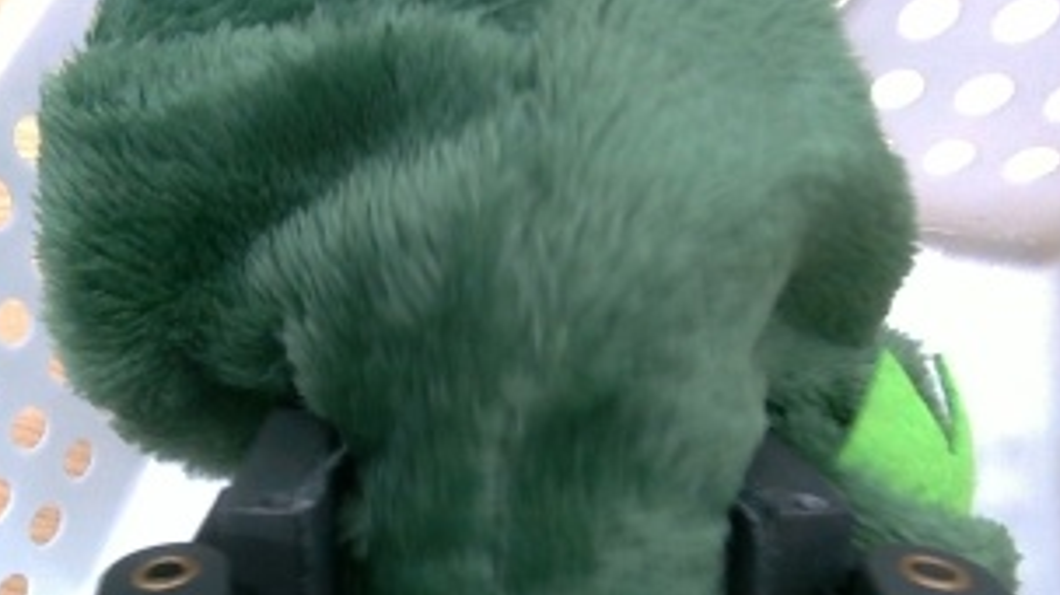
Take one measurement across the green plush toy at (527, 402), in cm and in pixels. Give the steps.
Actual size: about 8.7 cm
Edge pixels: (96, 402), (855, 402)
Size in pixels = 855 - 96 = 759 px
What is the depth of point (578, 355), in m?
0.069
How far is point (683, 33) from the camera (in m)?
0.075
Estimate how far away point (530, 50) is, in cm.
7.2
